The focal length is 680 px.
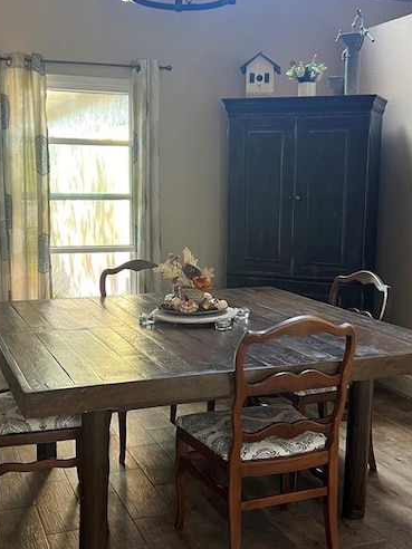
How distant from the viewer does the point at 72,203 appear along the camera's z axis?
181 inches

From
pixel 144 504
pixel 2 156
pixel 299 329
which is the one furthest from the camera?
pixel 2 156

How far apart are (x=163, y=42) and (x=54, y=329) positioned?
2611 millimetres

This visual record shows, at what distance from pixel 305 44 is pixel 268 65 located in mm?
456

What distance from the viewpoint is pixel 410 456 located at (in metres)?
3.43

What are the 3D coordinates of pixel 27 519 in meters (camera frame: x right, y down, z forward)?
(-0.72, 0.99, 2.75)

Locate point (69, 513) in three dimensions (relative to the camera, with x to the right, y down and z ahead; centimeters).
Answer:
(-56, 99, 281)

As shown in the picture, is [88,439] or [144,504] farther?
[144,504]

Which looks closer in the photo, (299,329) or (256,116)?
(299,329)

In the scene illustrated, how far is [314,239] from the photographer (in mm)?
4469

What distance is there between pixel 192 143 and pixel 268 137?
1.90 feet

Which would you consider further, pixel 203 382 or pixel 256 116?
pixel 256 116

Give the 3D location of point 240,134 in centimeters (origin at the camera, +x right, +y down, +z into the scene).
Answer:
(24, -96, 462)

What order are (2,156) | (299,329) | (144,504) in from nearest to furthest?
(299,329)
(144,504)
(2,156)

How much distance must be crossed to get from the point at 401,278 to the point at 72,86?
8.31ft

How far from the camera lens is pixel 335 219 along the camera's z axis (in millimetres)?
4420

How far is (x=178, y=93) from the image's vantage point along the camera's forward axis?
15.5 feet

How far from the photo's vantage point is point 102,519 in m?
2.31

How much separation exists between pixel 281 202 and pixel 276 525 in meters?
2.34

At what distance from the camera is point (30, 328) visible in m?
2.82

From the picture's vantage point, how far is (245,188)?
464 centimetres

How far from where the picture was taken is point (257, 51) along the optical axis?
4886 millimetres

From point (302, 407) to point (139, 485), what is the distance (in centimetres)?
82
